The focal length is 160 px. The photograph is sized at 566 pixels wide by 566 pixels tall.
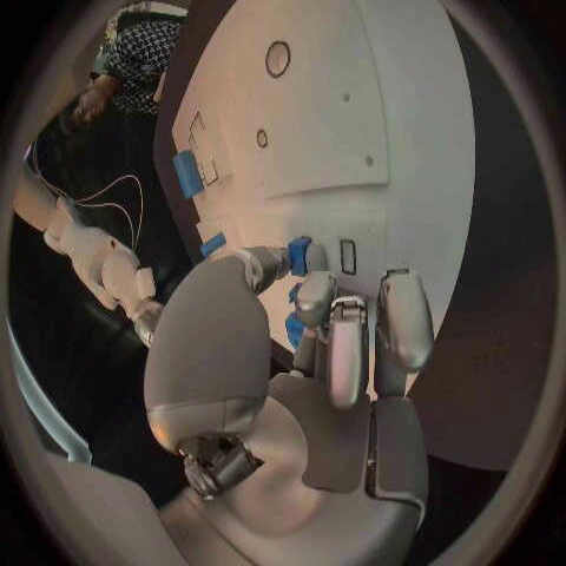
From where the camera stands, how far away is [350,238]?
10.4cm

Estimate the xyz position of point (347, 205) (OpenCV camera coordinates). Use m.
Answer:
(0.041, -0.042, 0.098)

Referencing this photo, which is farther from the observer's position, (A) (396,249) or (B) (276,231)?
(B) (276,231)

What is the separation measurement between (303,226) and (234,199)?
0.339 feet

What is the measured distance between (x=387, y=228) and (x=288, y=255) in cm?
7.3

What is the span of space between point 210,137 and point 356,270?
0.575 feet

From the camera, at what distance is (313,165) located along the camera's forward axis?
0.094 m

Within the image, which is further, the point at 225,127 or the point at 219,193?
the point at 219,193

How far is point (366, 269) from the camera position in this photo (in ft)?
0.348

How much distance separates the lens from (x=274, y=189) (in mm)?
125

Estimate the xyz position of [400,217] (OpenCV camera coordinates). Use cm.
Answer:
(6.9, -3.2, 7.8)

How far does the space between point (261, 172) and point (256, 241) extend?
0.230ft

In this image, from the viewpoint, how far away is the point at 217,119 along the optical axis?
0.406 feet

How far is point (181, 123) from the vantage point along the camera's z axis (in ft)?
0.583

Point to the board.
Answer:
[389, 118]

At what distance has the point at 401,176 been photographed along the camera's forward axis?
67mm

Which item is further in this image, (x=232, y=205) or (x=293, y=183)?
(x=232, y=205)

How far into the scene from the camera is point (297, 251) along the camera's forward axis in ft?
0.398
